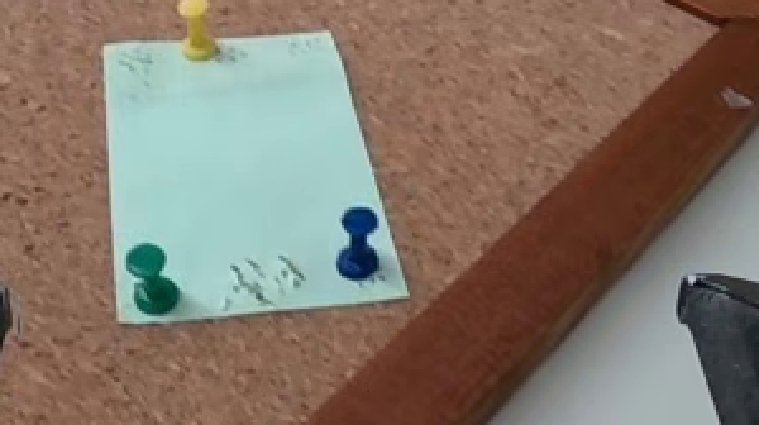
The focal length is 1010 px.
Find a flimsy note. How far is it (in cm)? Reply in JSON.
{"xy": [234, 178], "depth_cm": 19.2}
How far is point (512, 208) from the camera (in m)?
0.189
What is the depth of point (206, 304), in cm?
17.2
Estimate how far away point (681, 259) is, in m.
0.191
